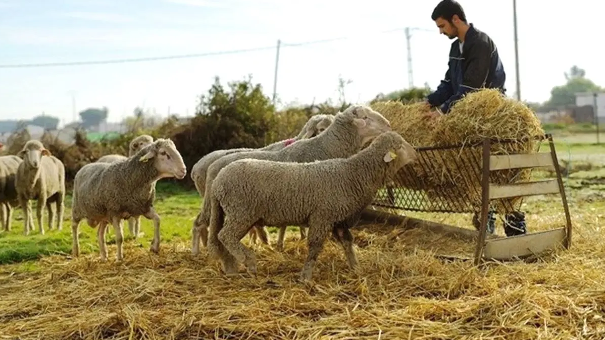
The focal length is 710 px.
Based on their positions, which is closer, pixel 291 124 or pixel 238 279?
pixel 238 279

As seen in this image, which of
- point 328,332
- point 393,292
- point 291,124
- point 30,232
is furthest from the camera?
point 291,124

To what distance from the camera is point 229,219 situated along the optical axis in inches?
262

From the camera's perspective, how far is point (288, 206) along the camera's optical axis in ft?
21.4

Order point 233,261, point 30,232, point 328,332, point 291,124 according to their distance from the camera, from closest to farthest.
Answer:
point 328,332 → point 233,261 → point 30,232 → point 291,124

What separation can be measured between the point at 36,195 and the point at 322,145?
6.69 metres

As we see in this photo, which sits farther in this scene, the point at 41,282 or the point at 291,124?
the point at 291,124

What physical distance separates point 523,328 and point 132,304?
3.01 m

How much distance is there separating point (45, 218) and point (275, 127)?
7050 millimetres

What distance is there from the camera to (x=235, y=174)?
6584mm

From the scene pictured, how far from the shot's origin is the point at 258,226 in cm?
719

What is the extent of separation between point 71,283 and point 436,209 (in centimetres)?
388

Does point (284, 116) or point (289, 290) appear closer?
point (289, 290)

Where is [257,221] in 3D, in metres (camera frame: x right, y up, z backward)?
(-0.42, -0.49, -6.77)

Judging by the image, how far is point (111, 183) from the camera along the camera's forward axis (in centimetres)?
834

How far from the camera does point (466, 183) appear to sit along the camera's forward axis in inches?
283

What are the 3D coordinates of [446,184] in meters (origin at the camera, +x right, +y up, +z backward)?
(1.51, -0.15, -7.52)

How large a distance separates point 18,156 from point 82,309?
10.0m

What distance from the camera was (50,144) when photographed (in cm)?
2048

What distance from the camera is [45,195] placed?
12445 mm

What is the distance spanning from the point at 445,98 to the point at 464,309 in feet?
11.5

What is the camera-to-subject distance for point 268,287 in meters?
6.31

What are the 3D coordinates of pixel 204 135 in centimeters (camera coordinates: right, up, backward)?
(-276, 96, -2001)
